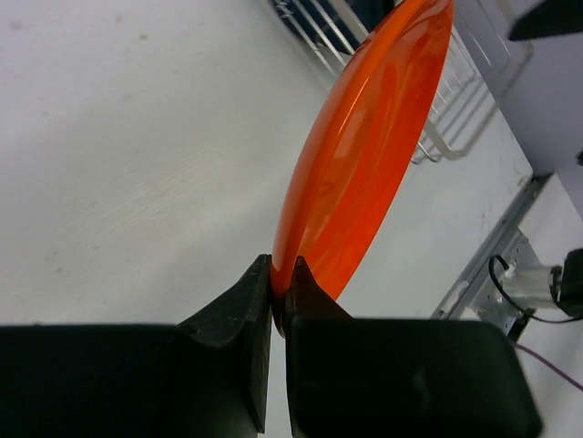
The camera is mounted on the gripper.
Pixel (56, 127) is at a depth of 12.5 in.
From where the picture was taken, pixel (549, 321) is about 24.5 in away.
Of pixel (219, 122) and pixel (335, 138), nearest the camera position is pixel (335, 138).
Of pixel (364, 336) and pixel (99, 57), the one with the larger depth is pixel (99, 57).
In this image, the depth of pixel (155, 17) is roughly 14.8 in.
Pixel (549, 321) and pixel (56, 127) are 30.7 in apart.
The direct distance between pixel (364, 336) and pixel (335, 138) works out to 3.4 in.
